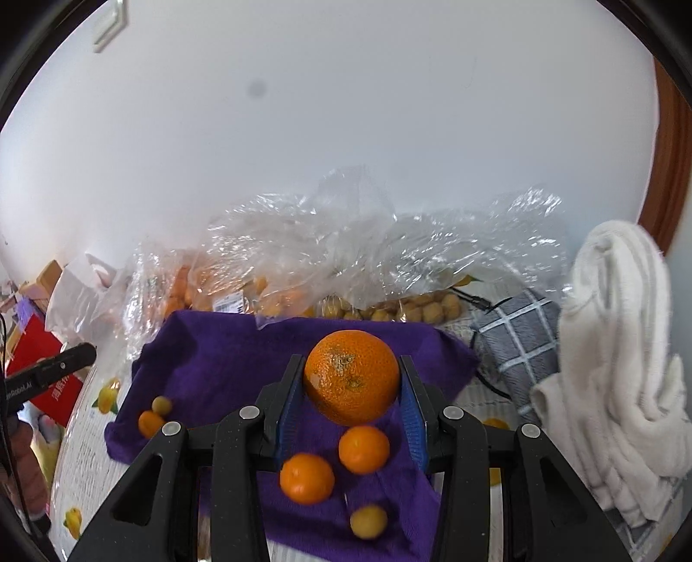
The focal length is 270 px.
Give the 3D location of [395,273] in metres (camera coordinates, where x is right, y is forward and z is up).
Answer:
(0.038, 0.221, 0.017)

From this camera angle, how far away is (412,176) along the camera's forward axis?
274 mm

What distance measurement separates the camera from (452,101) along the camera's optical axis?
20.6cm

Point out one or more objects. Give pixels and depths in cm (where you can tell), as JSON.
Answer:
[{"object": "red box", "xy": [66, 393]}, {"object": "yellowish fruit", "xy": [369, 522], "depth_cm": 13.4}, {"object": "grey checked cloth", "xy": [519, 337], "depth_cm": 20.7}, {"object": "large orange", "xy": [351, 376], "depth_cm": 10.0}]

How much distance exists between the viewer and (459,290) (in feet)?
1.003

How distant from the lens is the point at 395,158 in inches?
10.35

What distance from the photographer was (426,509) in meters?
0.129

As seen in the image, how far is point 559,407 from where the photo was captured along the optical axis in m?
0.142

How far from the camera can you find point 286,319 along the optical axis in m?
0.272

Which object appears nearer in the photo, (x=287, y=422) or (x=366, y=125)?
(x=287, y=422)

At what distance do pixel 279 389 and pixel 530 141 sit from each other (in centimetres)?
33.4

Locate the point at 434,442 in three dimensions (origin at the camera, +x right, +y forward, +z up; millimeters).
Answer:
(25, 67, -44)

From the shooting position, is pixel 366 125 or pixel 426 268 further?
pixel 366 125

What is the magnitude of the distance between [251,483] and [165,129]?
0.397 m

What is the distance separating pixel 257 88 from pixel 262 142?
6.7 cm

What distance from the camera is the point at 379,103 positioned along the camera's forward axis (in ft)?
0.723

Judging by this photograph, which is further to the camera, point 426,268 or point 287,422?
point 426,268

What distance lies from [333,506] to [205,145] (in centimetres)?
40.5
